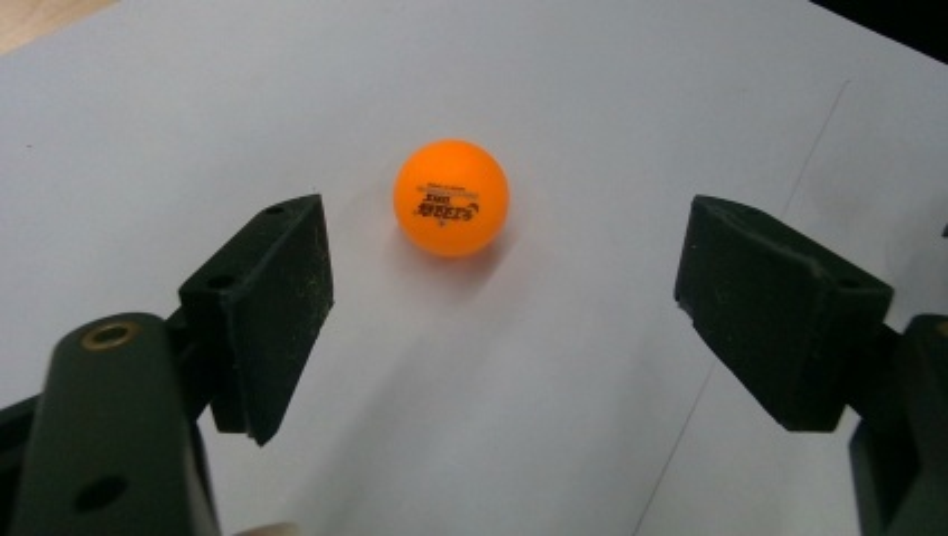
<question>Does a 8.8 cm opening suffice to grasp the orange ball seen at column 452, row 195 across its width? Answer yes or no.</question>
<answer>Yes</answer>
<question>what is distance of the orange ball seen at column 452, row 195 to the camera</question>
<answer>0.151 m or so.</answer>
